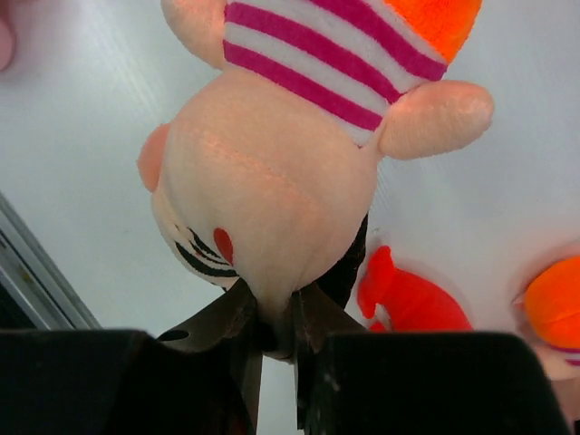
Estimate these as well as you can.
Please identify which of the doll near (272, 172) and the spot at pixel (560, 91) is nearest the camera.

doll near (272, 172)

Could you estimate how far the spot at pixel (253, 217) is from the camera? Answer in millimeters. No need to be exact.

102

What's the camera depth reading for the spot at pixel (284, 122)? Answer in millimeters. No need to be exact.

107

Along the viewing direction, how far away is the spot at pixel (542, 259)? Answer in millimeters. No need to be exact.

292

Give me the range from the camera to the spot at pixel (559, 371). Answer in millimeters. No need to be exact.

264

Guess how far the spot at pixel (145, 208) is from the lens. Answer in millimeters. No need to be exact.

278

